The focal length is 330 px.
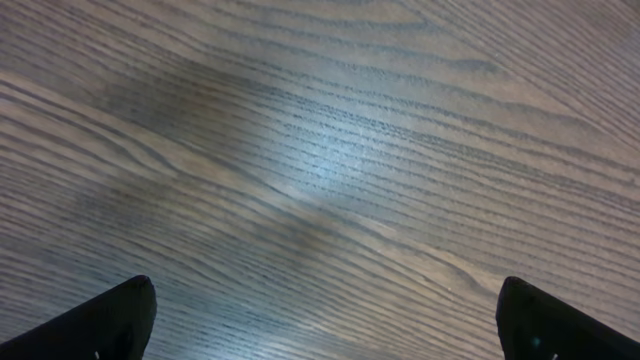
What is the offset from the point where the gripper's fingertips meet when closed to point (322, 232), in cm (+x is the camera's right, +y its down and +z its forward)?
(0.1, -0.4, 9.3)

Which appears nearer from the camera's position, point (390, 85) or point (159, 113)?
point (159, 113)

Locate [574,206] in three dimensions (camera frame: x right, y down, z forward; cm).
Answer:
(17.3, 1.7, 22.1)

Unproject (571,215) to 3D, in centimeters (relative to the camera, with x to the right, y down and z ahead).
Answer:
(17.1, 2.3, 22.1)

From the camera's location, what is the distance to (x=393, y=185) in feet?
0.638

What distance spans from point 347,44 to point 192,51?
83 mm

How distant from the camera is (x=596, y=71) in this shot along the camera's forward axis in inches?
8.49

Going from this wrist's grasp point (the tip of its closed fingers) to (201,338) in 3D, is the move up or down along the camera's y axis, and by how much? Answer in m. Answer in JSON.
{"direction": "down", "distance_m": 0.054}

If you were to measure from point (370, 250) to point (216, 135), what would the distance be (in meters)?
0.110

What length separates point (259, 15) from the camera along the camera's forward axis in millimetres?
172

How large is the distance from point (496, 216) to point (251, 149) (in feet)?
0.527

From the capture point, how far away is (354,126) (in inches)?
7.36

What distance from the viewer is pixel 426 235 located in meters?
0.201

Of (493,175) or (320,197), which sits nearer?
(320,197)

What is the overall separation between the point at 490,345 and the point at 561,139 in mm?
147

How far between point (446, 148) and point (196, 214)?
15.1 cm

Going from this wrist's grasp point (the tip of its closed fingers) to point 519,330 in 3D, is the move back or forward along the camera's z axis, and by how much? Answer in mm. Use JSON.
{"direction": "back", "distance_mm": 19}

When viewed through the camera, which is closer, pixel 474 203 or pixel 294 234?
pixel 294 234

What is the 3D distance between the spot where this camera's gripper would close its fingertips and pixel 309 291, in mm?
100

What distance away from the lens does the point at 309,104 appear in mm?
181

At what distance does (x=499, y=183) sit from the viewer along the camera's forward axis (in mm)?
209

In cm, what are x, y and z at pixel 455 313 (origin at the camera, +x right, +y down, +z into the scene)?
(8.6, 8.6, 21.0)

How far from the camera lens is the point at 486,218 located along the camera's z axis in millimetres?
209

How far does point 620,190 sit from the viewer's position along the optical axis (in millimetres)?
228

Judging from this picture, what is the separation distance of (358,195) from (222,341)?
0.114m
